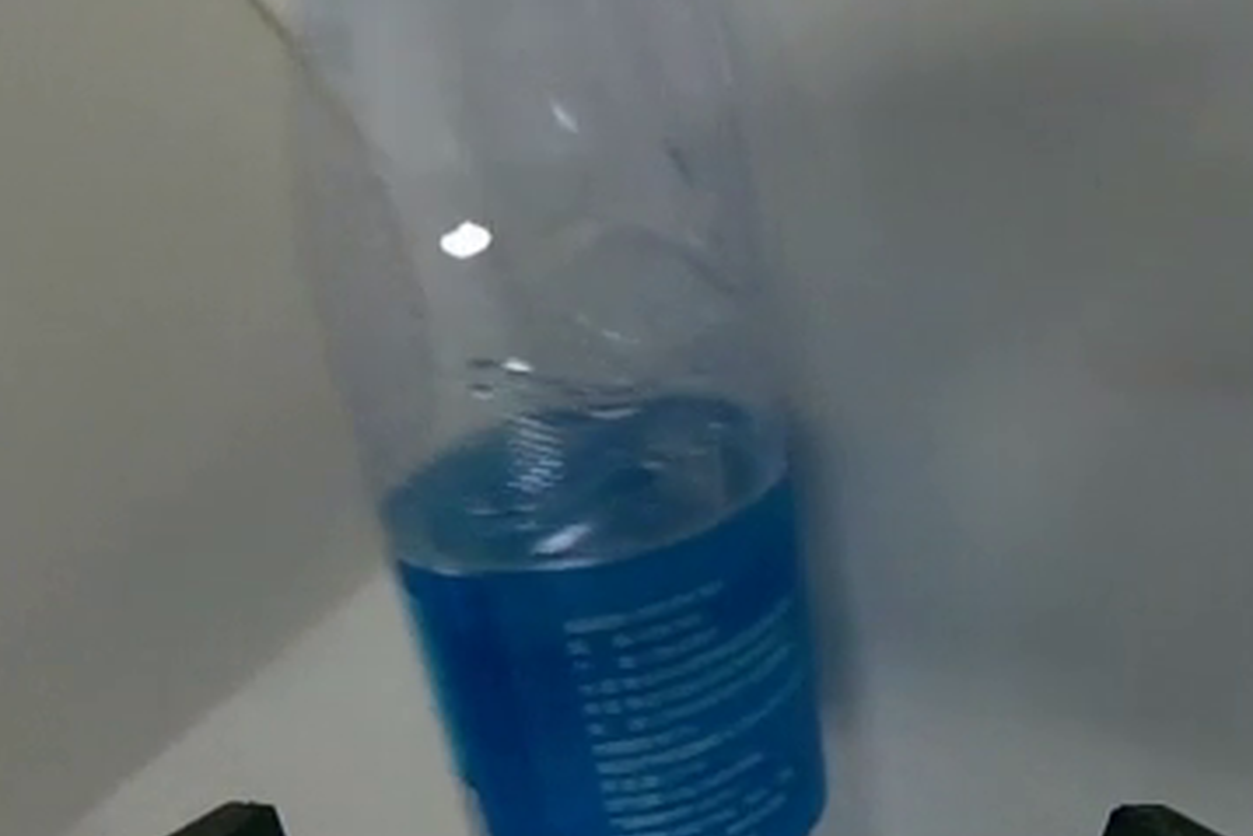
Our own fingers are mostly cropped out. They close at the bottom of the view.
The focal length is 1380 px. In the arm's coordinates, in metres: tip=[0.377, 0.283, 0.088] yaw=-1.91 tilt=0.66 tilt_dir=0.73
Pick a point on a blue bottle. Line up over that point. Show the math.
Blue bottle: pixel (554, 337)
Where the gripper would land: (1013, 516)
Offset right in the picture ≈ -0.087 m
Offset up in the picture ≈ 0.012 m
Picture right, in the arm's axes = (cos(yaw), sin(yaw)) = (cos(-1.91), sin(-1.91)) = (-0.333, -0.943)
Picture up, in the arm's axes = (-sin(yaw), cos(yaw)) = (0.943, -0.333)
Move = offset right × picture right + offset up × picture up = -0.087 × (-0.333, -0.943) + 0.012 × (0.943, -0.333) = (0.040, 0.078) m
Goal = tip + move = (0.377, 0.283) + (0.040, 0.078) = (0.417, 0.361) m
Length of the move = √(0.040² + 0.078²) = 0.088 m
Lined up to begin with (within 0.02 m)? 0.088 ≥ 0.02, so no
